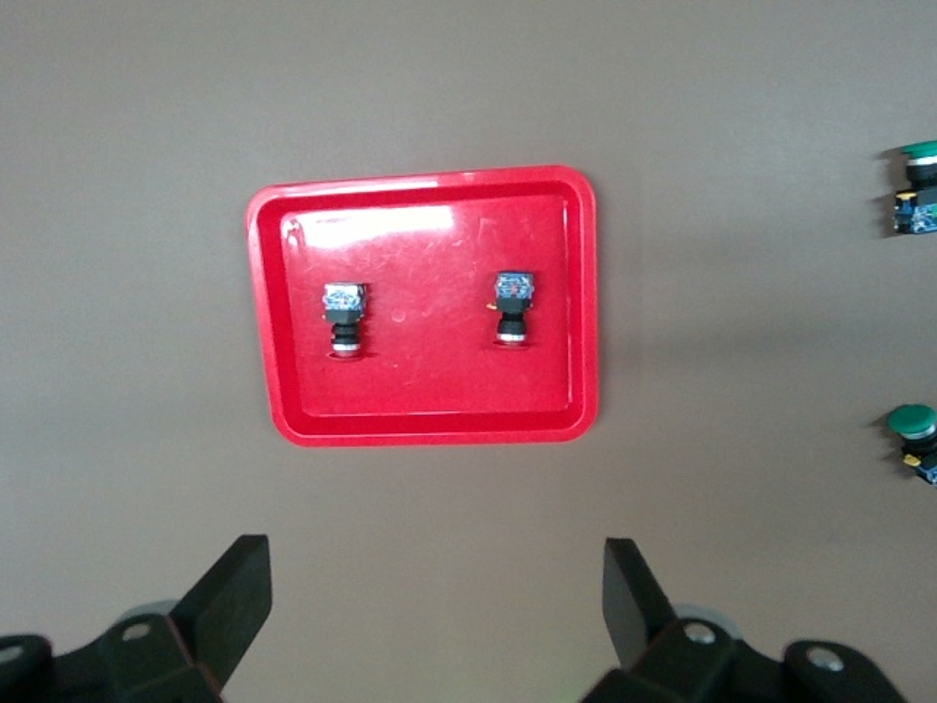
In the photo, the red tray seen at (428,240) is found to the left of the gripper.
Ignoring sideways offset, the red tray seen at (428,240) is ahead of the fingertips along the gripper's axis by 41.2 cm.
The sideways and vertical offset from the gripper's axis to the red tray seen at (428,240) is 3.5 cm to the left and 14.2 cm up.
